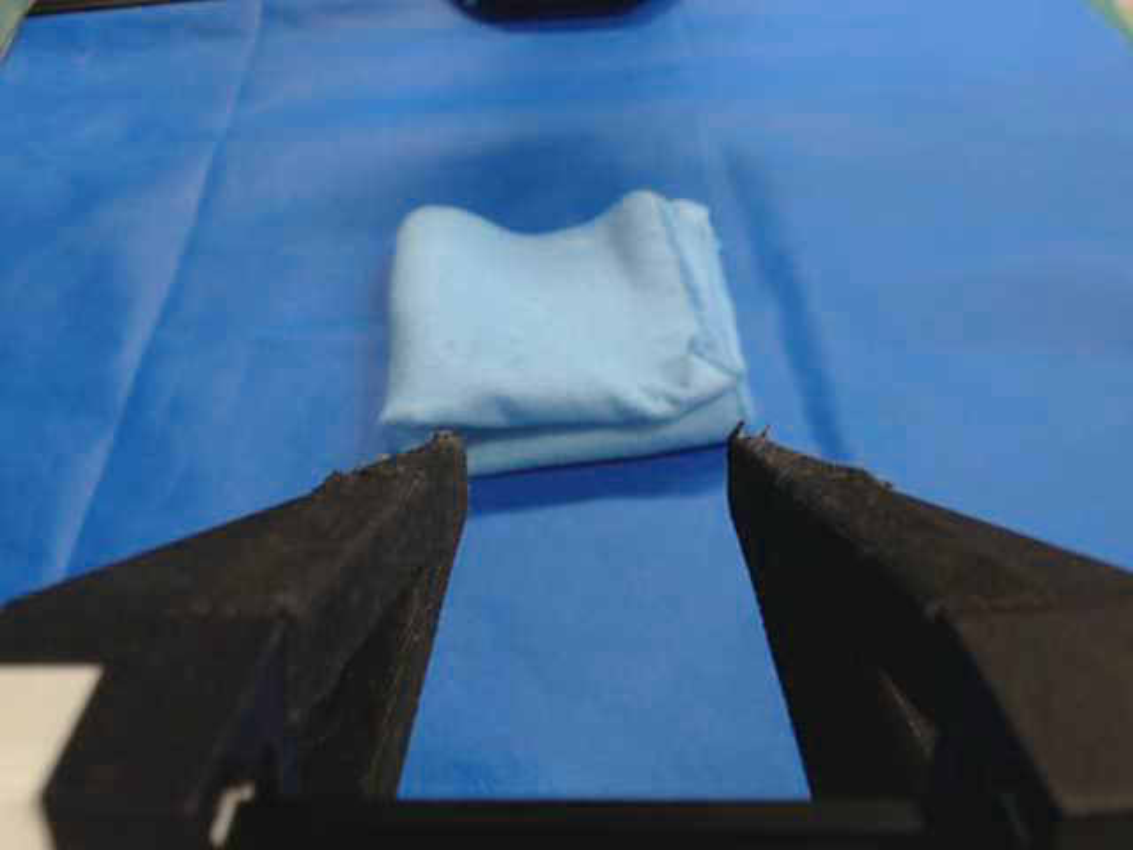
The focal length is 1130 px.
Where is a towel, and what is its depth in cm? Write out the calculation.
Position in the image: (562, 332)
Edge pixels: (390, 345), (734, 320)
Apparent size = √((734 − 390)² + (345 − 320)²) = 345 px
True size ≈ 14.1 cm
Depth = focal length × true size / apparent size = 1130 × 14.1 / 345 = 46.2 cm
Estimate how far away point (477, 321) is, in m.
0.45
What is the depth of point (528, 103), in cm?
63.8
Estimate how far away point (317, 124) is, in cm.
63.8
